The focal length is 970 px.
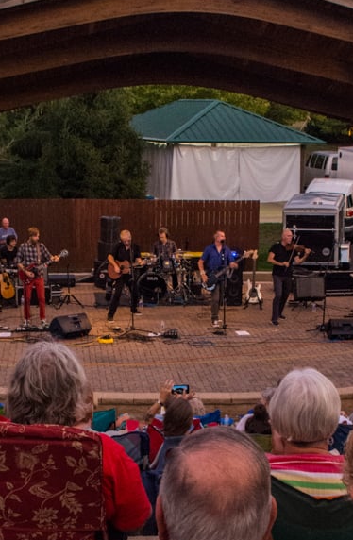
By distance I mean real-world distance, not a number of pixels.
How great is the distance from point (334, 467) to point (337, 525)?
204 mm

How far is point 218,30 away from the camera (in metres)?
16.5

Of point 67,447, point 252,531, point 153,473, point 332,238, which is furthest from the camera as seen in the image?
point 332,238

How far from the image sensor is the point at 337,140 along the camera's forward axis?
45207 mm

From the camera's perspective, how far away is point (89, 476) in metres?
3.08

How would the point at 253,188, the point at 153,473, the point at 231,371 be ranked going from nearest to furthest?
the point at 153,473 → the point at 231,371 → the point at 253,188

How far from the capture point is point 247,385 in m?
10.8

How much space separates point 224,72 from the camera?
19160mm

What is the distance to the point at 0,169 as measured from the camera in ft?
94.5

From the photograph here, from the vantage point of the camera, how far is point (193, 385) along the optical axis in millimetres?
10813

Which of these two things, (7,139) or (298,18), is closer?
(298,18)

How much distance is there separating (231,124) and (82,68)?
62.0 ft

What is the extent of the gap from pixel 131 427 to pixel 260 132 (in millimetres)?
30990

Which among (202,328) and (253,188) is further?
(253,188)

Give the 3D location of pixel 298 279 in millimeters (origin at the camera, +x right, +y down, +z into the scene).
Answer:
(1765, 151, 14084)

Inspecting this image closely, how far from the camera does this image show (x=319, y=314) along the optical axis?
15848 millimetres

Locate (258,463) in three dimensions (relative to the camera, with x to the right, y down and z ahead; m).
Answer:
(0.19, 0.44, 2.19)

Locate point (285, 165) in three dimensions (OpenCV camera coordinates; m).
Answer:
(4.08, -3.86, 37.00)

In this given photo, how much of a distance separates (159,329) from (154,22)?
5176mm

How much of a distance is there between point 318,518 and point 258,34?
13.7 m

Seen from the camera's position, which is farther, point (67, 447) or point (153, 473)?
point (153, 473)

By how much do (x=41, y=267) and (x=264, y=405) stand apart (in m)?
9.65

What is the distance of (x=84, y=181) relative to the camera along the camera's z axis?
1109 inches
